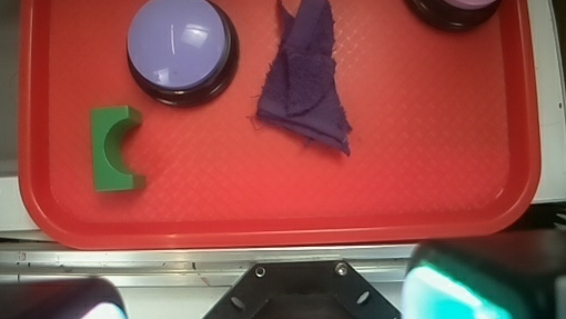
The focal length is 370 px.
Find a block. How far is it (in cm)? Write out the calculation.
Location: (115, 148)
Edges: (114, 107), (119, 190)
Size in the image = √((119 - 114)² + (190 - 107)²) = 83 px
Physical size ≈ 5.8 cm
Distance from the camera = focal length · physical size / size in the image = 370 · 5.8 / 83 = 25.9 cm
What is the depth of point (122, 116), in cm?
25.4
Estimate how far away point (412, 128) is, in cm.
28.9
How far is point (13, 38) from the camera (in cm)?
28.7
